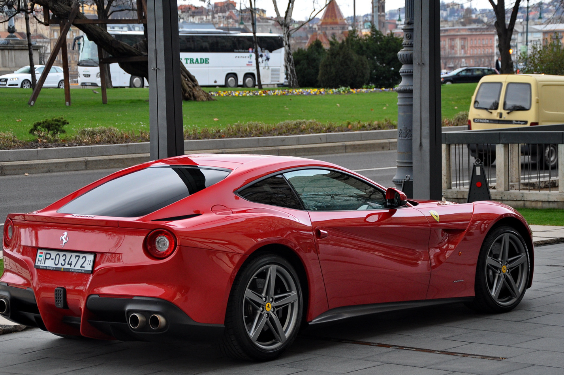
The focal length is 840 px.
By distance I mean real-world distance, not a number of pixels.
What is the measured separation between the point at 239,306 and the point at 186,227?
21.4 inches

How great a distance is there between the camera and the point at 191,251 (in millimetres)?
4528

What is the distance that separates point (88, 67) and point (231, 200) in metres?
54.1

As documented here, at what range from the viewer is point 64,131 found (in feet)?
64.5

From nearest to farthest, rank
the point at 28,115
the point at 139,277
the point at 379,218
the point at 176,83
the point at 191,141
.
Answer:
the point at 139,277 < the point at 379,218 < the point at 176,83 < the point at 191,141 < the point at 28,115

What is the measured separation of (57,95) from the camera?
34.1 m

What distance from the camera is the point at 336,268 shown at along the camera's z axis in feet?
17.2

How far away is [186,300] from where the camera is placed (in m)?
4.51

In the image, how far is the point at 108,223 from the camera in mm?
4650

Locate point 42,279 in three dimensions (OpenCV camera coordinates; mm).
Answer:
(-1372, 525, 4808)

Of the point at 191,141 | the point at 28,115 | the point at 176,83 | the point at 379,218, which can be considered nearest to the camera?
the point at 379,218

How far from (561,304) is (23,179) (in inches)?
473

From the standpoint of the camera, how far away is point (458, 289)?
6.06 m

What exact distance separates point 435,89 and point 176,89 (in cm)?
280

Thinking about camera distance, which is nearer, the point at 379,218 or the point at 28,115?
the point at 379,218

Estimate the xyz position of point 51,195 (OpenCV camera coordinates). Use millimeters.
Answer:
(-3884, 126, 14126)

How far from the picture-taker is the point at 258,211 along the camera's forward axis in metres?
4.96

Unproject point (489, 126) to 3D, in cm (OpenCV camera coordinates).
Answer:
(451, -133, 1838)

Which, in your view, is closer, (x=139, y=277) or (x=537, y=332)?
(x=139, y=277)

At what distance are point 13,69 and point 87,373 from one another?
48.6m

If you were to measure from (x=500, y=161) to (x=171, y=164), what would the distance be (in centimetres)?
813

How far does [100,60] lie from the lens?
27.7 meters

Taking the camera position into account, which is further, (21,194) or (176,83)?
(21,194)
